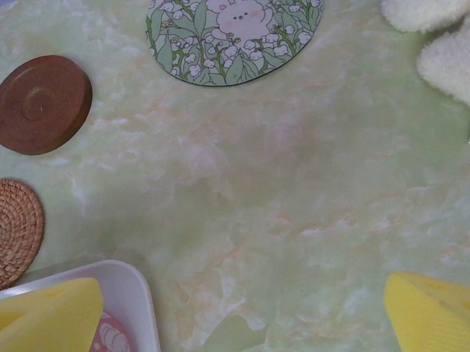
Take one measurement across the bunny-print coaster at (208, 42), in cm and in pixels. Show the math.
True span ≈ 15.8 cm
Opposite edges: (150, 42), (307, 42)
Span in pixels = 307 - 150 = 157 px
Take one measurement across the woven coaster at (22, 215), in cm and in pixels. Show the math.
True span ≈ 8.4 cm
Opposite edges: (22, 183), (22, 274)
Span in pixels = 274 - 183 = 91 px
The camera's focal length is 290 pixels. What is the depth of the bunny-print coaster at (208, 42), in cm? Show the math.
Depth = focal length * true span / span in pixels = 290 * 15.8 / 157 = 29.2 cm
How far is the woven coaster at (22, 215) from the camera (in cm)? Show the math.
Depth = focal length * true span / span in pixels = 290 * 8.4 / 91 = 26.8 cm
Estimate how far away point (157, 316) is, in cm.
21.8
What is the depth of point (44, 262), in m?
0.247
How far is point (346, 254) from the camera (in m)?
0.208
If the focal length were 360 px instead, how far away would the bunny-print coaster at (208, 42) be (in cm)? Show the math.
Depth = focal length * true span / span in pixels = 360 * 15.8 / 157 = 36.2 cm
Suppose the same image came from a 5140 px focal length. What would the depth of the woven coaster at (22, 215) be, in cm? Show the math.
Depth = focal length * true span / span in pixels = 5140 * 8.4 / 91 = 474.5 cm
